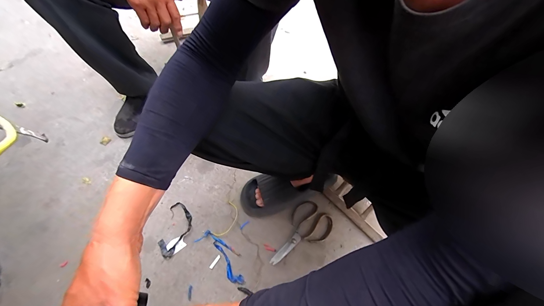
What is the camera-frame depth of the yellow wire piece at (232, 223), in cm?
65.3
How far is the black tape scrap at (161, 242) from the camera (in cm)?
63.5
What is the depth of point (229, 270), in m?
0.583
